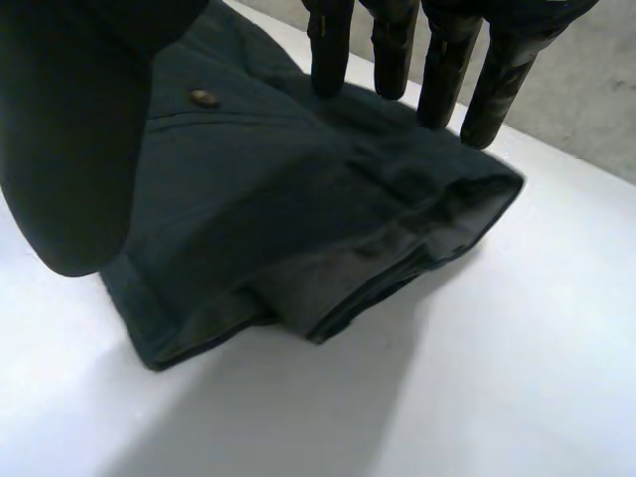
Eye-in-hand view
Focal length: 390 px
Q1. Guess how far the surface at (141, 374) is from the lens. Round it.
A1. 14 centimeters

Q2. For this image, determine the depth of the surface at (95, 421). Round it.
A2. 13 centimeters

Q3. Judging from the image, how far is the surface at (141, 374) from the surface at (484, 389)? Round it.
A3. 15 centimeters

